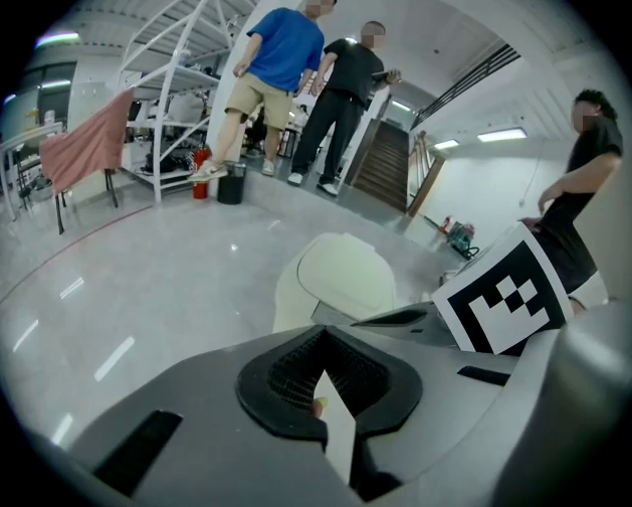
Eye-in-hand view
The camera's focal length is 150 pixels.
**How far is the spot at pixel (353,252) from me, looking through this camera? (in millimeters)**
354 mm.

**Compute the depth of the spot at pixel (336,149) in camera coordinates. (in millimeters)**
1099 mm.

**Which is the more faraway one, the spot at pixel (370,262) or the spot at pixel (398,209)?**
The spot at pixel (398,209).

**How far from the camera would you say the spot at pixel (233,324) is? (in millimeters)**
478 mm.

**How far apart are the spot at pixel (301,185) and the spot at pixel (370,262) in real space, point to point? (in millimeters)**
1101 mm.

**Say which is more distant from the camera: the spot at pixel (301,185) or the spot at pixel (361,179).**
The spot at pixel (361,179).

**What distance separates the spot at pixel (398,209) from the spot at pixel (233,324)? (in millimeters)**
2874 mm.

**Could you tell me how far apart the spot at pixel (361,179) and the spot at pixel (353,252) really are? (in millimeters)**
2842 mm.

